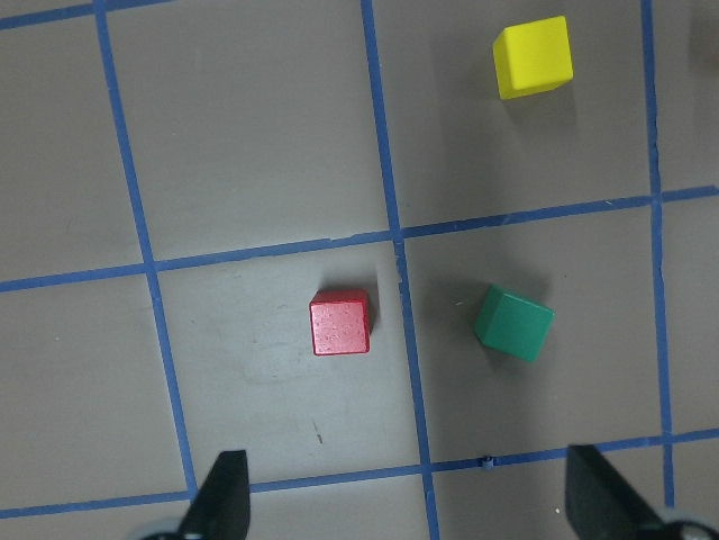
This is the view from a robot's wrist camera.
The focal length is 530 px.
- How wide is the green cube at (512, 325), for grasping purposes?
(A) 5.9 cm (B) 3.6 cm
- (A)
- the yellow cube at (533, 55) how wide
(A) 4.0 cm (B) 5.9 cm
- (B)
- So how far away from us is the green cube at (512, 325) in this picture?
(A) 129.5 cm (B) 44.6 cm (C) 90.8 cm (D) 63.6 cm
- (B)
